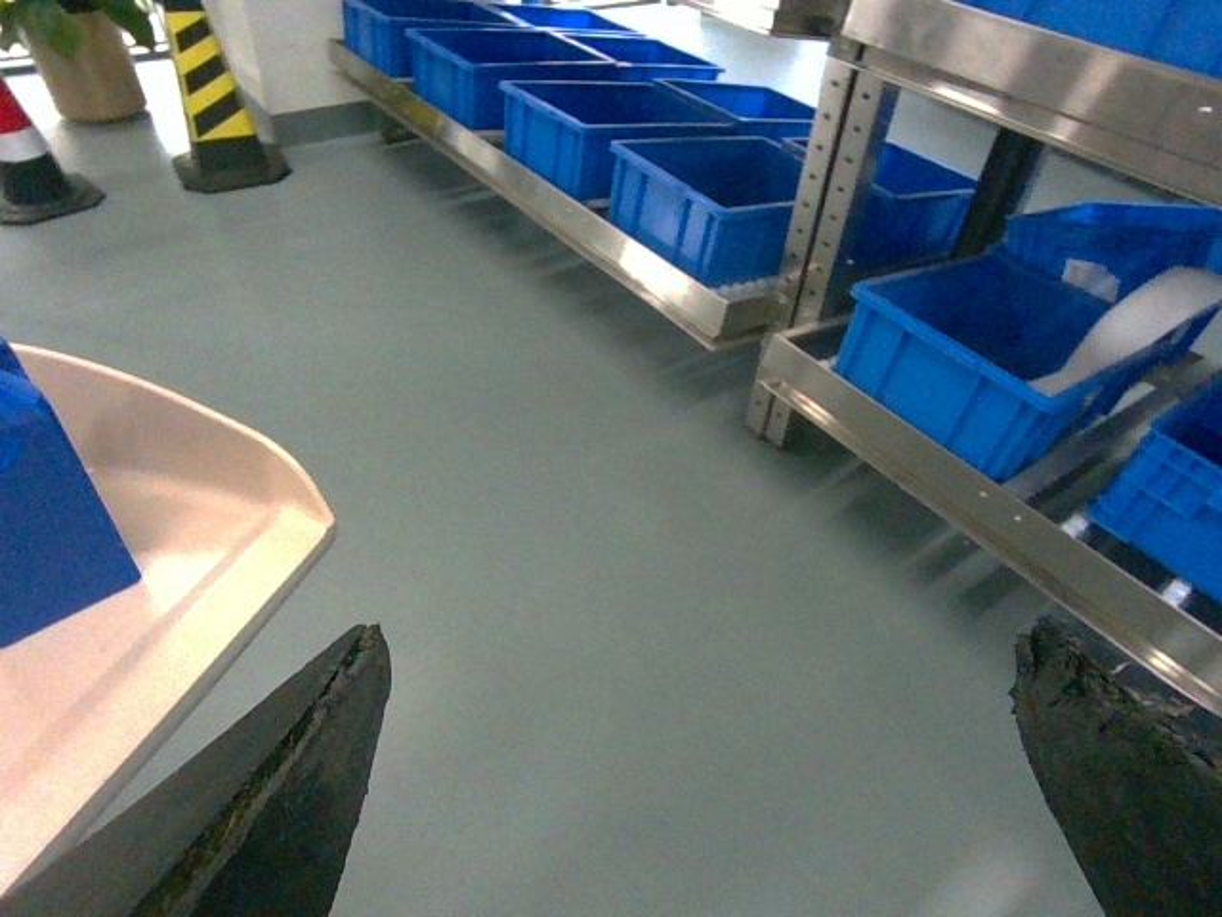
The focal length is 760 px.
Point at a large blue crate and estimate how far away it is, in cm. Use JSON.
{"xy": [461, 67], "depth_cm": 180.1}
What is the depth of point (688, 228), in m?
1.40
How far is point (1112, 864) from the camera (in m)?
0.08
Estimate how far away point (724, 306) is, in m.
1.36
